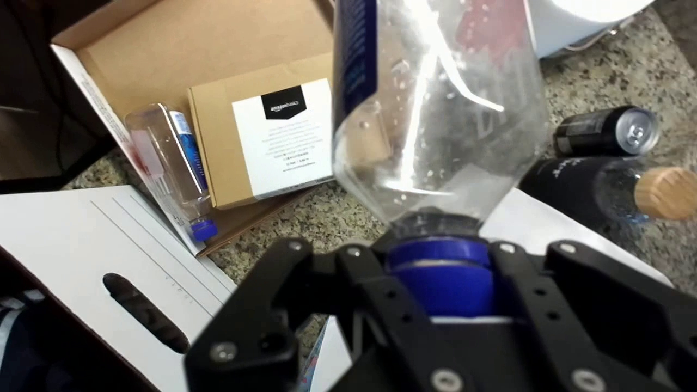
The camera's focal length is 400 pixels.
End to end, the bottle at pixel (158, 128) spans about 181 millimeters.
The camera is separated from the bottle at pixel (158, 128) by 488 millimeters.
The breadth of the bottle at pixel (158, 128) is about 66 millimeters.
